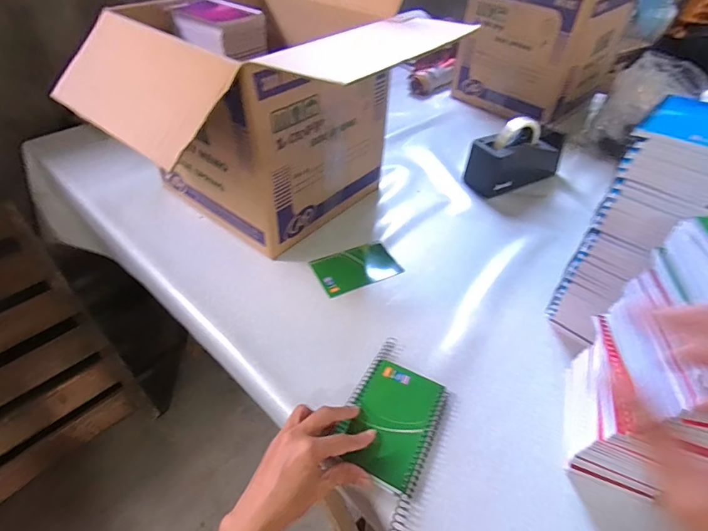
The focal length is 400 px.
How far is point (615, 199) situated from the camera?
0.43 meters

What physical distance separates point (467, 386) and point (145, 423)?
107.7 centimetres

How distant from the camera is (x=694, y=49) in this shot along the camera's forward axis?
1571 mm

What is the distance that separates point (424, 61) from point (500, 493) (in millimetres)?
1070

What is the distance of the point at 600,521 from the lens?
0.38 m

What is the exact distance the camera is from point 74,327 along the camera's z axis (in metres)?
1.05

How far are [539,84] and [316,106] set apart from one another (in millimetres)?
631

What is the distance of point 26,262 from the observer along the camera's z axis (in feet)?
3.02

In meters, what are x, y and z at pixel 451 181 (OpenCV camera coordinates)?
(0.192, -0.165, 0.793)

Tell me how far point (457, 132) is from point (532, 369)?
624 millimetres

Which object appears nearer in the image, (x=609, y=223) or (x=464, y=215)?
(x=609, y=223)

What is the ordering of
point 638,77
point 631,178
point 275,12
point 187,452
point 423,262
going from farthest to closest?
point 187,452 → point 638,77 → point 275,12 → point 423,262 → point 631,178

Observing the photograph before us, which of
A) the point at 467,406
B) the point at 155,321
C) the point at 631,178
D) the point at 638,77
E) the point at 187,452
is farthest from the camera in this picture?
the point at 155,321

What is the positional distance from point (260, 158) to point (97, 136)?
57.1cm

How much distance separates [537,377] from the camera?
19.45 inches

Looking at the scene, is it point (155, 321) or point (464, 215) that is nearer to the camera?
point (464, 215)

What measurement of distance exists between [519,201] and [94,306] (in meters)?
1.22

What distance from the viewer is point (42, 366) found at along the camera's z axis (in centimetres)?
102.9

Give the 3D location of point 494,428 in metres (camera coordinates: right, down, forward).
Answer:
(0.157, 0.183, 0.450)

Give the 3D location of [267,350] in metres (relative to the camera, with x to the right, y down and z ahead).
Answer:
(-0.111, 0.110, 0.515)

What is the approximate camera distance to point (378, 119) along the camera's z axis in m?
0.66

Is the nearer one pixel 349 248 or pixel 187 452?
pixel 349 248

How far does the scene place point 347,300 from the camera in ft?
1.89
